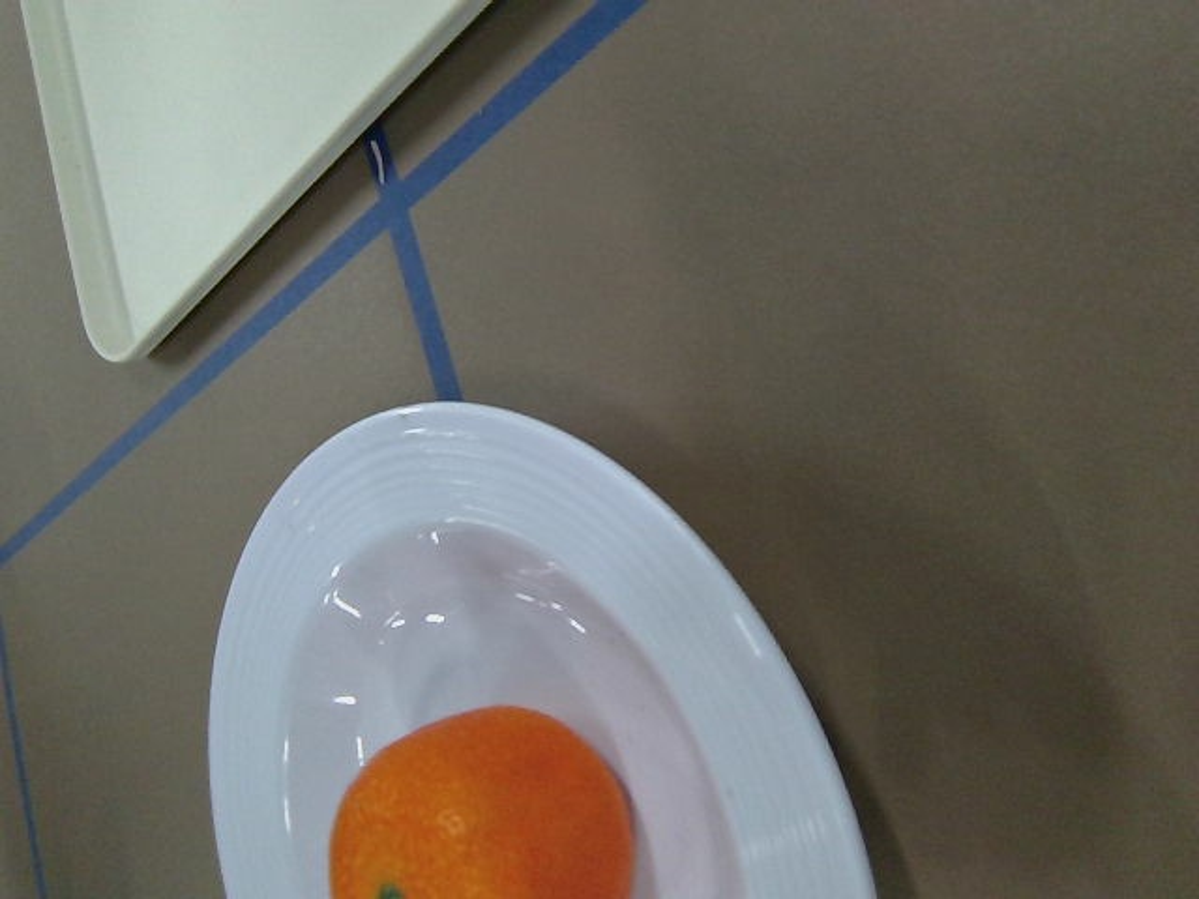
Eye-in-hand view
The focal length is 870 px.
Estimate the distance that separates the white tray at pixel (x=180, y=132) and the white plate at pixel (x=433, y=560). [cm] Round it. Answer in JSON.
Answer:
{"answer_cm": 23}
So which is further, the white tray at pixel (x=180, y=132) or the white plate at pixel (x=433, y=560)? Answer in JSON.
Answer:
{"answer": "white tray"}
